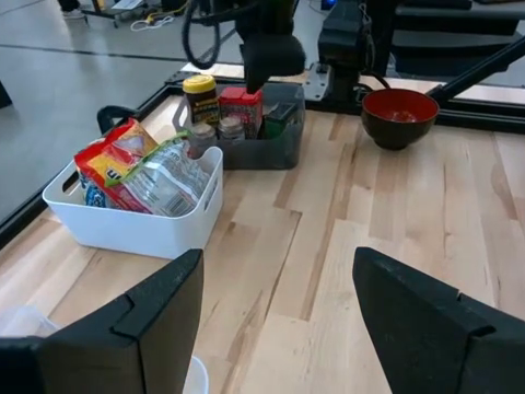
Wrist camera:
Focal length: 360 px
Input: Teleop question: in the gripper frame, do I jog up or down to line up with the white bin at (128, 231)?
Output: down
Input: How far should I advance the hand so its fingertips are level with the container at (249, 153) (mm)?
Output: 432
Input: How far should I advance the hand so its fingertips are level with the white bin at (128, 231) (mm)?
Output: 274
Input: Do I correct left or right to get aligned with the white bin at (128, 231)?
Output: left
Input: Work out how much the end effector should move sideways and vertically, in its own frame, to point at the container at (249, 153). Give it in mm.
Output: 8 to the left, 62 down
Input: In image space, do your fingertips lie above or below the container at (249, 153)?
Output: below
